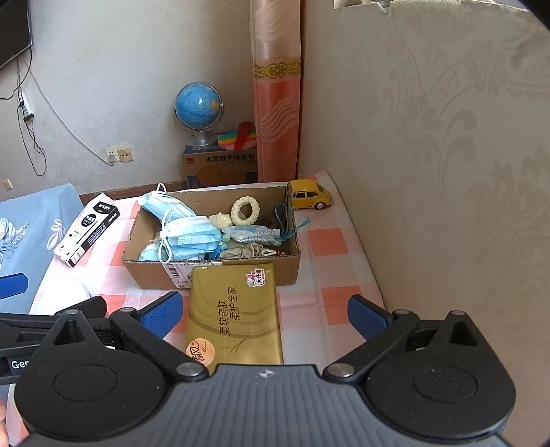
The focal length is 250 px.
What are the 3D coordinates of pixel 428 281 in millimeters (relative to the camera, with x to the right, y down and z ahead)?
(165, 47, 219)

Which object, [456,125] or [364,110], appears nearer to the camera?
[456,125]

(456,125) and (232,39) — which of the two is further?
(232,39)

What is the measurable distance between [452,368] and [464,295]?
0.167 m

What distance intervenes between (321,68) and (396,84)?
35.1 cm

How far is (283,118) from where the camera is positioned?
0.773m

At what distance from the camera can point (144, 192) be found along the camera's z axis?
1.363m

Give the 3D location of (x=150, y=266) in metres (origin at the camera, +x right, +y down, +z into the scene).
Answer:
(-0.143, 0.039, 0.291)

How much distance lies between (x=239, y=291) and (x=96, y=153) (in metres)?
1.399

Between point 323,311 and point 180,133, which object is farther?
point 180,133

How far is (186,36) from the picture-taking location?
835 mm

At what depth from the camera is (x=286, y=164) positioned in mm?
893

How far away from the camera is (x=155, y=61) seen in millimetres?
894

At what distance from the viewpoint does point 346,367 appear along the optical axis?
0.057 m

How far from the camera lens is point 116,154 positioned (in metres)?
1.191

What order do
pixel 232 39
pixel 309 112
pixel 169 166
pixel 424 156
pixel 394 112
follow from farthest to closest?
pixel 169 166
pixel 232 39
pixel 309 112
pixel 394 112
pixel 424 156

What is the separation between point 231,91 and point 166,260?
1.024 meters

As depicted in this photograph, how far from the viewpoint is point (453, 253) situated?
182mm

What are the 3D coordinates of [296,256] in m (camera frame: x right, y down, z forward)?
(0.034, 0.025, 0.293)

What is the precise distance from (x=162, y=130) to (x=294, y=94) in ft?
2.463

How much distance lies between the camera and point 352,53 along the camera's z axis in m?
0.326

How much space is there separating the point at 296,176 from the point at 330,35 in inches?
23.23

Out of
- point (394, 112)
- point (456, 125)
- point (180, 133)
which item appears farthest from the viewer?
point (180, 133)
